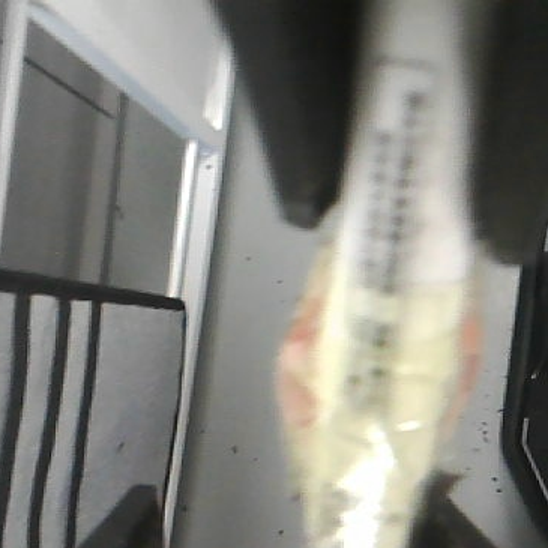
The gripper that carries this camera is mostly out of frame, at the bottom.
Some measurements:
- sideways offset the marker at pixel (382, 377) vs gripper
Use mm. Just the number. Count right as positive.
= 11
